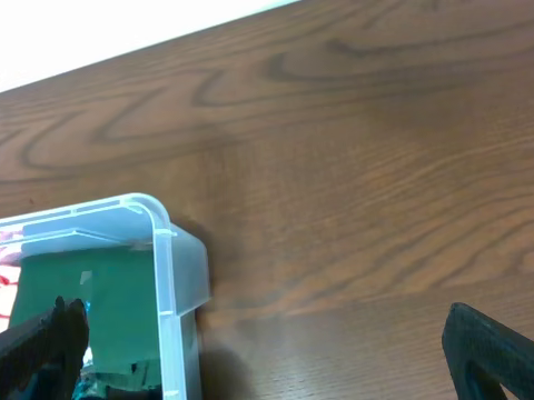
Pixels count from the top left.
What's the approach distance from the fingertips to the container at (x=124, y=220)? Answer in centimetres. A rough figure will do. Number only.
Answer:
19
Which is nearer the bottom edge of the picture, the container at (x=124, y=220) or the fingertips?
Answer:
the fingertips
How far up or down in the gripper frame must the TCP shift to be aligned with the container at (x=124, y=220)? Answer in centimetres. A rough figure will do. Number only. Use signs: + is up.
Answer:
-7
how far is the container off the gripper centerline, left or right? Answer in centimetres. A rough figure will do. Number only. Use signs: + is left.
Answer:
+12
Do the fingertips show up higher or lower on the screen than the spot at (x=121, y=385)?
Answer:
higher
